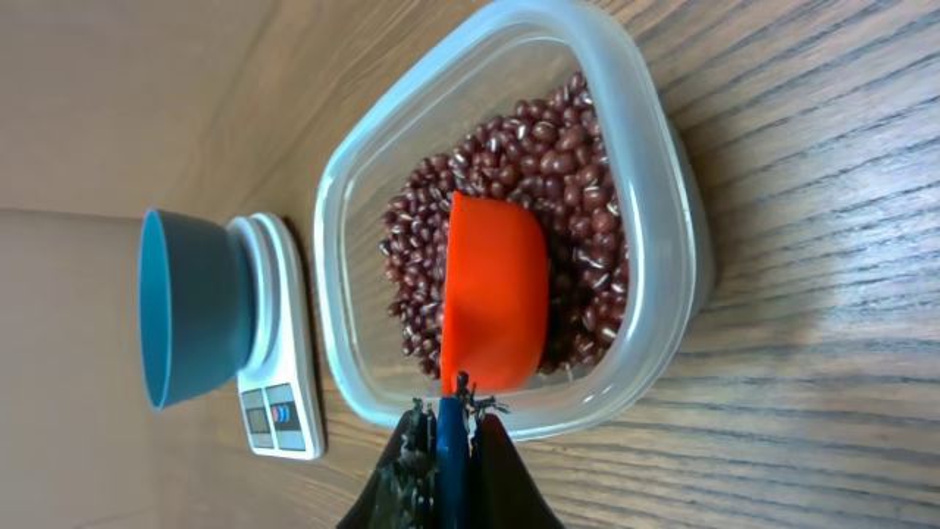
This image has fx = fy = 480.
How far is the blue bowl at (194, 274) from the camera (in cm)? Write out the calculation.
Physical size ≈ 14.1 cm
Edge pixels: (196, 218), (196, 396)
Size in pixels = 396 − 218 = 178 px
Depth = focal length × physical size / size in pixels = 480 × 14.1 / 178 = 38.0 cm
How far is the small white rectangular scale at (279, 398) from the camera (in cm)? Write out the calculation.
Physical size ≈ 21.4 cm
Edge pixels: (255, 213), (286, 457)
Size in pixels = √((286 − 255)² + (457 − 213)²) = 246 px
Depth = focal length × physical size / size in pixels = 480 × 21.4 / 246 = 41.8 cm
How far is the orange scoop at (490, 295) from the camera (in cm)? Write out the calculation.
Physical size ≈ 3.0 cm
Edge pixels: (445, 293), (547, 298)
Size in pixels = √((547 − 445)² + (298 − 293)²) = 102 px
Depth = focal length × physical size / size in pixels = 480 × 3.0 / 102 = 14.1 cm
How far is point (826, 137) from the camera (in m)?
0.133
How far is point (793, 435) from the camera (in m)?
0.139
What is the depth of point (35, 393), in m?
0.897
